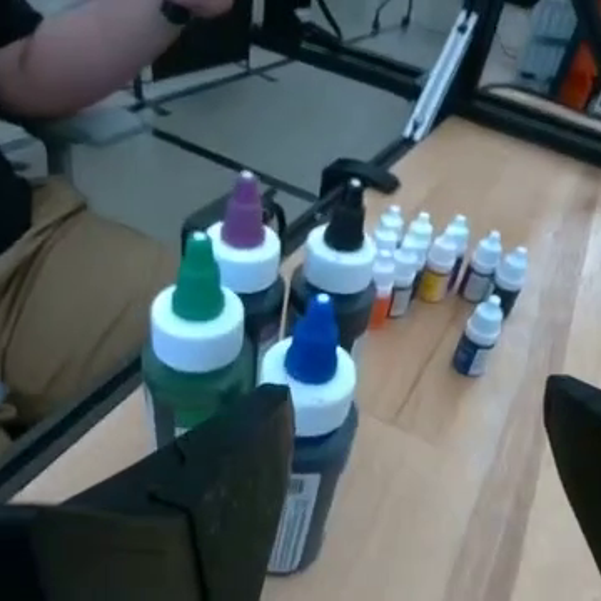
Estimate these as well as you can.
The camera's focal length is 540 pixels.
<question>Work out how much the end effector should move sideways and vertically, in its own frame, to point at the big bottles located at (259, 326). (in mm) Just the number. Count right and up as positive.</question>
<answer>-51, -23</answer>
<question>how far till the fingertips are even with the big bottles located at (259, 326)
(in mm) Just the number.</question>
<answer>89</answer>
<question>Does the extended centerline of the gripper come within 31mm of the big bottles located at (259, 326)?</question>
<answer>no</answer>
